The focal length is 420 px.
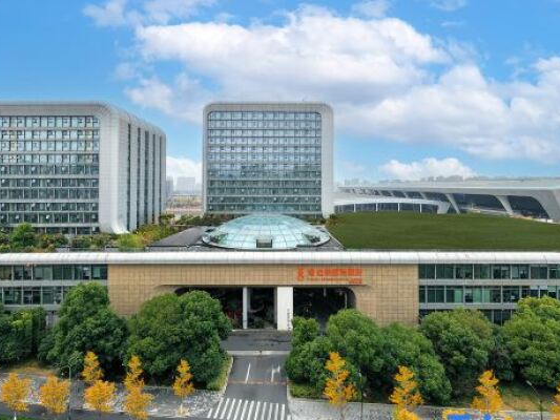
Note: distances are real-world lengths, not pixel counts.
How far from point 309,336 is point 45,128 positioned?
68159 mm

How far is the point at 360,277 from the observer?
3731 cm

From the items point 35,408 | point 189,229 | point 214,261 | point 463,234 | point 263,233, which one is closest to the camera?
point 35,408

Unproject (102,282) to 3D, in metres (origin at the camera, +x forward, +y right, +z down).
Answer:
(37.72, -15.81, 6.51)

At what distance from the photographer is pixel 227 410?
27.0m

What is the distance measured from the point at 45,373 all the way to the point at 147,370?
30.3ft

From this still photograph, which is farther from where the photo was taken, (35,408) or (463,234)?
(463,234)

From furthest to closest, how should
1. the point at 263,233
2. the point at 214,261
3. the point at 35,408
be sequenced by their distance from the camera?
the point at 263,233 > the point at 214,261 > the point at 35,408

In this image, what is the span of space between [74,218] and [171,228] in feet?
58.5

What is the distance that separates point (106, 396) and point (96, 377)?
3925 millimetres

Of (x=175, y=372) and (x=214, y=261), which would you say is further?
(x=214, y=261)

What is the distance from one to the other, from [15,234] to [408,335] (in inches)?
2194

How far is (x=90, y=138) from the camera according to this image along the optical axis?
7626cm

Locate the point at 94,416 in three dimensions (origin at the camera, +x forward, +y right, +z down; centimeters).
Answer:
(2613, -1147, 1274)

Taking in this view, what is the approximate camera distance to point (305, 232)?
1965 inches

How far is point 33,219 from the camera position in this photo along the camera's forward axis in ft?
254

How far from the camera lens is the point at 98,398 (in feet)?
78.8

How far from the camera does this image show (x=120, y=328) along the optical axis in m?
30.9

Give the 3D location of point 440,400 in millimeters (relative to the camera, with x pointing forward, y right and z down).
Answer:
(27612, 10454, 12403)

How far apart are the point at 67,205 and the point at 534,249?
241 ft

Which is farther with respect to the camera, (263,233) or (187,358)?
(263,233)

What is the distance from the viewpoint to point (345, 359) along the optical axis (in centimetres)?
2689

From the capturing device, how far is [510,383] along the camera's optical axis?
99.4 feet
